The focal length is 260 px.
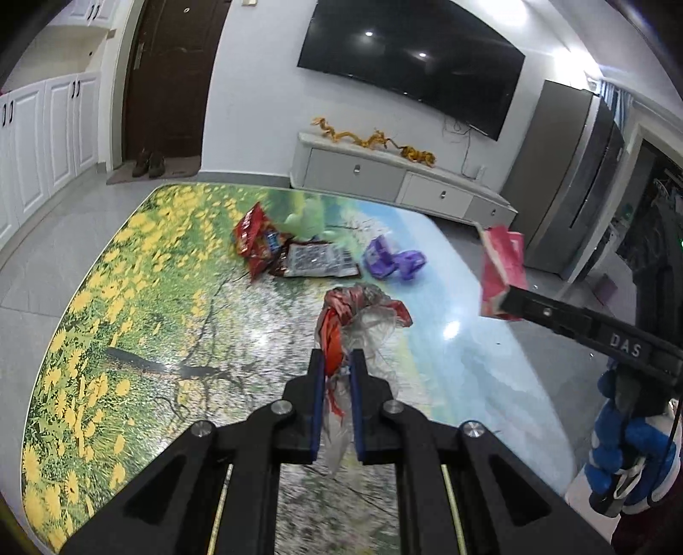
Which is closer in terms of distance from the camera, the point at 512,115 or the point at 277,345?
the point at 277,345

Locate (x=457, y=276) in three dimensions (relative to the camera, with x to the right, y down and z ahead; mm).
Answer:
(196, -19, 398)

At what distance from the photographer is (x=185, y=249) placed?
285 millimetres

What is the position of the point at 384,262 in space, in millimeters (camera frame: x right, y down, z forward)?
(58, -32, 322)

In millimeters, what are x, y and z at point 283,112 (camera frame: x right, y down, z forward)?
(-323, -1040, 1277)

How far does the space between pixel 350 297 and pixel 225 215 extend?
304 millimetres

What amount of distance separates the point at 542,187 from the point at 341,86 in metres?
1.71

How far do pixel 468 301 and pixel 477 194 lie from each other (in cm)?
165.7

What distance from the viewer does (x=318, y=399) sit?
0.280 ft

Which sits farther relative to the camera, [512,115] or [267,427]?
[512,115]

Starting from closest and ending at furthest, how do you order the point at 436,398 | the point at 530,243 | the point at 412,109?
the point at 436,398, the point at 412,109, the point at 530,243

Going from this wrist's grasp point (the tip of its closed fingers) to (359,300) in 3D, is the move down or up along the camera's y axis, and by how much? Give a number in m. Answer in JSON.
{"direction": "up", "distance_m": 0.028}

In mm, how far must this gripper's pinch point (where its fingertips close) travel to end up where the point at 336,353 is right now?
17

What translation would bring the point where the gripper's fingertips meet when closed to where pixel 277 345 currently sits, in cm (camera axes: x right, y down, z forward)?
(-5.3, 1.6, 9.4)

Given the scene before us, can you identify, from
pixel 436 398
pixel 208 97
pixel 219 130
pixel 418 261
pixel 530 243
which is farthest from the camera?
pixel 530 243

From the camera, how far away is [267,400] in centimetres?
18.4

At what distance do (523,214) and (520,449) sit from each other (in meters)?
2.23

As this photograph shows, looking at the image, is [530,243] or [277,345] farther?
[530,243]

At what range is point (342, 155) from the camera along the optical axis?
1275mm

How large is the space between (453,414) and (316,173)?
1346mm

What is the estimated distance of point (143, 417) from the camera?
0.453 feet

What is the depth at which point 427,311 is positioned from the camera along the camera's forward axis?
1.025ft

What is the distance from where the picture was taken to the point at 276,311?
10.02 inches

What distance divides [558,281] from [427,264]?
2645 mm

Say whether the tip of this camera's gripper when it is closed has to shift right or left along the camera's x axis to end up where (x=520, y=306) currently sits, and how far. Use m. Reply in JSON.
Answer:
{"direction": "right", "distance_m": 0.117}

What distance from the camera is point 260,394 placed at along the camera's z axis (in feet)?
0.61

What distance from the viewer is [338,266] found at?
0.30m
